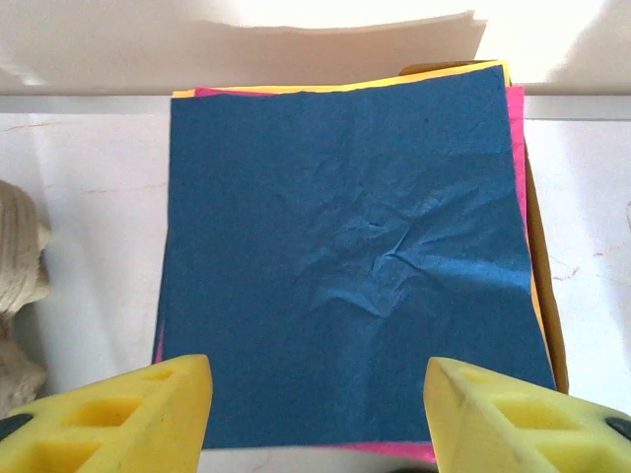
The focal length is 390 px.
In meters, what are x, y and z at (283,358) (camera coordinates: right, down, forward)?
(-0.015, 0.062, 0.199)

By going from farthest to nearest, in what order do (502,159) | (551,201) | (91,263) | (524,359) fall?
(91,263) > (551,201) > (502,159) > (524,359)

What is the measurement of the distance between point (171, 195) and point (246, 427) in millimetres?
133

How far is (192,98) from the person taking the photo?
0.777 feet

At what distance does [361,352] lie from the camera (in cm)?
19.6

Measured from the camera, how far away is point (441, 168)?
212mm

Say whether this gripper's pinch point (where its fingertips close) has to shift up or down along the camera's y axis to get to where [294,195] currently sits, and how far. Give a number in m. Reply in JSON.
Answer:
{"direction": "up", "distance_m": 0.057}

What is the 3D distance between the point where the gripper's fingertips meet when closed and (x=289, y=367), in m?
0.109

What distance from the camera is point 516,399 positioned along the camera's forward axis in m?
0.071

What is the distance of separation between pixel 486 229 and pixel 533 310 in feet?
0.153

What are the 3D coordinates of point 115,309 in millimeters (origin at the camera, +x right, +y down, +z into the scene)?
(-149, 55, 289)

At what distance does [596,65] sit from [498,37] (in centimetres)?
8.0

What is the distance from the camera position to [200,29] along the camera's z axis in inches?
10.64

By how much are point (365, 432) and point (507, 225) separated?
0.128 metres

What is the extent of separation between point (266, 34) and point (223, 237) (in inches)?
6.07

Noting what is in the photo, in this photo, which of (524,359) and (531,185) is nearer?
(524,359)

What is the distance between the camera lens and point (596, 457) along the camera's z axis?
59 millimetres

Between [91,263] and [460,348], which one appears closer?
[460,348]

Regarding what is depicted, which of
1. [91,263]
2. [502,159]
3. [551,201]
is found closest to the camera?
[502,159]

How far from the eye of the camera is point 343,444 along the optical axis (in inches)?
7.45

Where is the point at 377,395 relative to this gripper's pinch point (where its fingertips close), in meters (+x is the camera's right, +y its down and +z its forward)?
(0.030, 0.045, 0.096)

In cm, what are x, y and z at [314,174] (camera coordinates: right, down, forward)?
(0.0, -3.5, 22.0)

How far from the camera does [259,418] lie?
0.193 m

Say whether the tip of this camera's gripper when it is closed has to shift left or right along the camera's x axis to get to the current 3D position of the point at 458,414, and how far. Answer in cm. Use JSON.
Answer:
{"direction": "right", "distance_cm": 2.7}

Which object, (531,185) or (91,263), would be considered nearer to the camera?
(531,185)

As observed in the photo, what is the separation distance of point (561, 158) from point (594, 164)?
22 millimetres

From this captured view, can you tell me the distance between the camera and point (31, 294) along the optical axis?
262 millimetres
